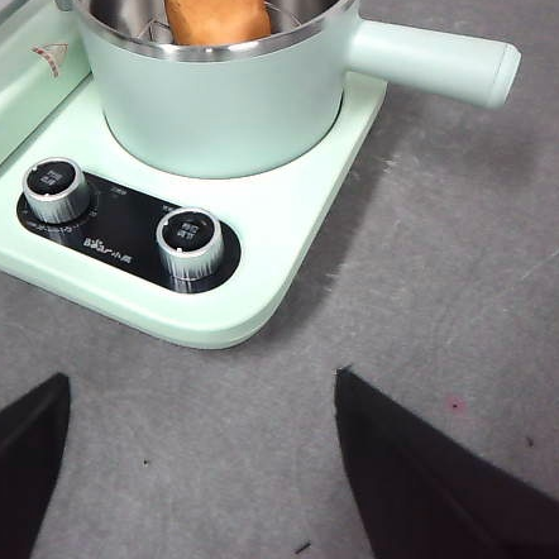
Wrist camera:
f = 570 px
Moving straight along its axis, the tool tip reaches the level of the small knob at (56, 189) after 0.193 meters.
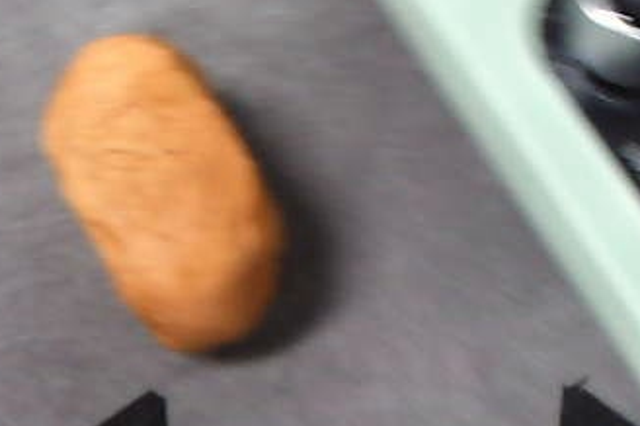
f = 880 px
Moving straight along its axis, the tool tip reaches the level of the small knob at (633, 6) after 0.114 meters.
